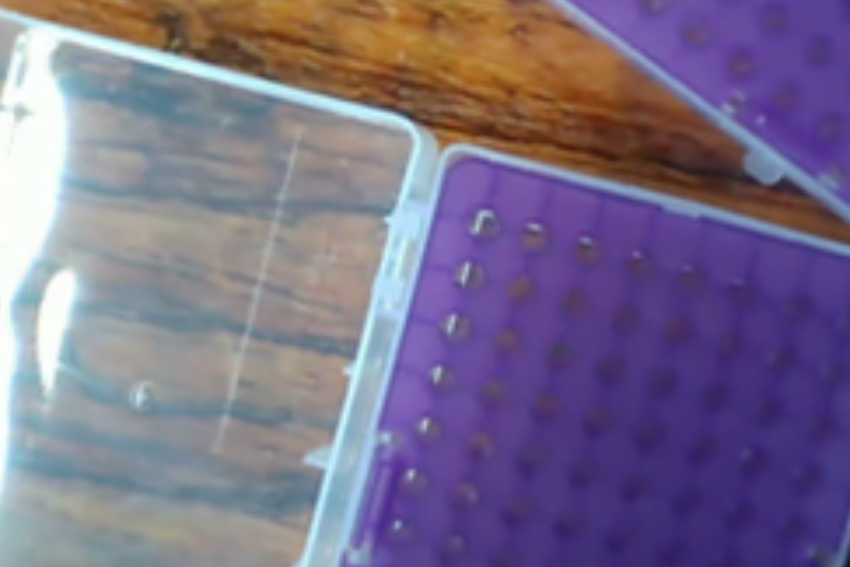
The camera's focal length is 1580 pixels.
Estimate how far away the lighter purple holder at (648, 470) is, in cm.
25.8
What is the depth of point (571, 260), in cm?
25.7
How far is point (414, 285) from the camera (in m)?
0.256
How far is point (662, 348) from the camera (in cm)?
25.8
